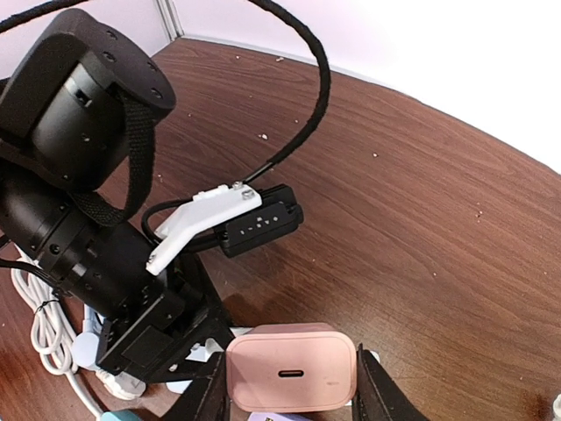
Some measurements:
Depth of the spot at pixel (301, 381) from the viewer?
Answer: 84 millimetres
In this picture, how far from the camera is the spot at pixel (297, 123)?
Answer: 377 millimetres
Tell me if the spot at pixel (79, 261) is farther away than the spot at pixel (528, 267). Answer yes or no.
Answer: No
Say which is more distant from the camera: the spot at pixel (366, 390) or the spot at pixel (315, 254).
Answer: The spot at pixel (315, 254)
What's the distance to the spot at pixel (207, 32) from the camera position?
Answer: 546 millimetres
If you stretched a string from the spot at pixel (207, 32) straight to the spot at pixel (301, 381), how long would it be?
Answer: 655 millimetres
